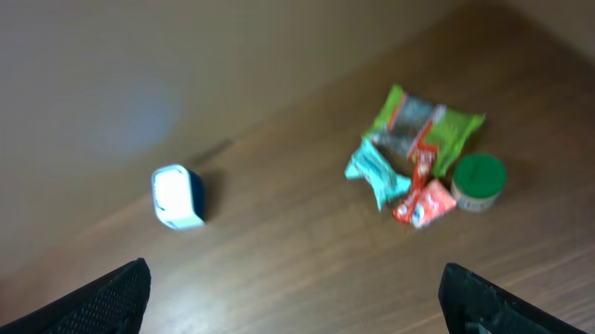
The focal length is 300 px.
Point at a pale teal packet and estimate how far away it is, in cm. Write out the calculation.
Pixel: (368, 166)
Endpoints: (352, 155), (397, 197)
Span in the image = √((397 − 352)² + (197 − 155)²) = 62 px
True span ≈ 11.1 cm
Depth = focal length × true span / span in the image = 300 × 11.1 / 62 = 53.7 cm
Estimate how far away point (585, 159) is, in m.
0.469
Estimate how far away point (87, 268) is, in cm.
73.7
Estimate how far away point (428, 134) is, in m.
0.540
